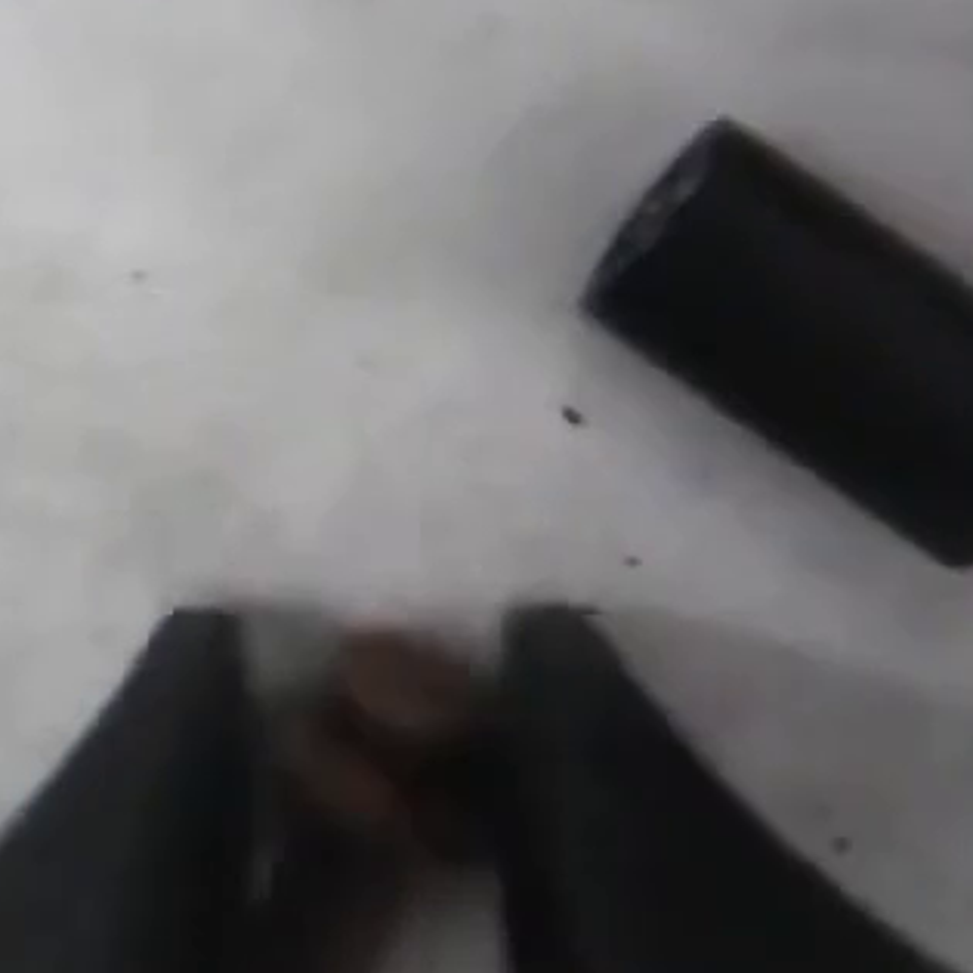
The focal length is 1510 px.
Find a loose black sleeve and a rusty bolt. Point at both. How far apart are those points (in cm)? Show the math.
Loose black sleeve: at (838, 384), depth ~ 10.6 cm
Rusty bolt: at (375, 715), depth ~ 11.3 cm
Offset across the image ~ 4.1 cm
Depth offset = 11.3 - 10.6 = 0.7 cm
Total distance = sqrt(offset across the image**2 + depth offset**2) = sqrt(4.1**2 + 0.7**2) = 4.2 cm
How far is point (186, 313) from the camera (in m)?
0.13
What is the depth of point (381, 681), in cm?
11.5
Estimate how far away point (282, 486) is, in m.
0.13
